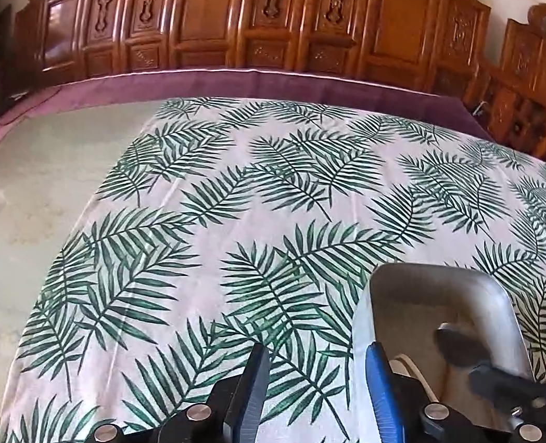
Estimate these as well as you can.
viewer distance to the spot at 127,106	0.535 metres
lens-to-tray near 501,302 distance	0.197 metres
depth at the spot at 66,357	0.201 metres
